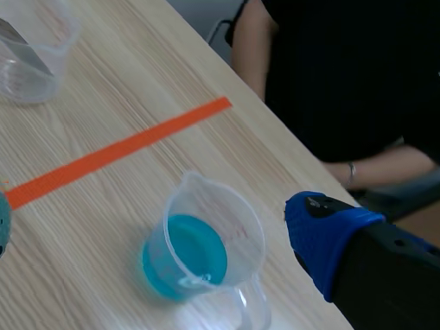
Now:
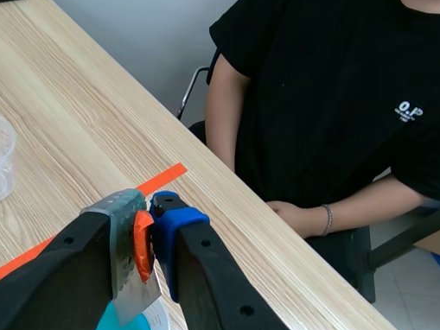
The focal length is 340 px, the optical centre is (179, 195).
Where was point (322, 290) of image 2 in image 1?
hidden
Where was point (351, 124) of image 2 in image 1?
[387, 83]
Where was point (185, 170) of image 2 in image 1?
[230, 105]
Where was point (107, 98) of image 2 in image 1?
[148, 21]
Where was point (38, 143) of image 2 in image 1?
[80, 52]
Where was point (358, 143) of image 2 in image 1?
[390, 103]
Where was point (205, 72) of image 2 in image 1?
[226, 25]
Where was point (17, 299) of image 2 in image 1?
on the gripper
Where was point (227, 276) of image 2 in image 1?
on the gripper
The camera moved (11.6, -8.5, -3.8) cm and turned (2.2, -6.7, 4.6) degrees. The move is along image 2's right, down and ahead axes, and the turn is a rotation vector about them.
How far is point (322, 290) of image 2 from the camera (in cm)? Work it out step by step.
Same point in image 1: hidden, so can't triangulate
Estimated depth ≈ 47.6 cm
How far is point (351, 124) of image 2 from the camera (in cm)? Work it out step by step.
Same point in image 1: (387, 83)
Lens distortion: small
Corrected for the turn = (387, 83) rotated by (-2.2, 6.7, -4.6) degrees = (433, 70)
Shift in x = 433 - 351 = 82 px
Pixels from centre = 433 - 179 = 254 px
Depth = (focal length * move right - pixels from centre * move ahead) / shift = (340 * 11.6 - 254 * (-3.8)) / 82 = (3944 - (-965.2)) / 82 = 4909.2 / 82 = 59.9 cm
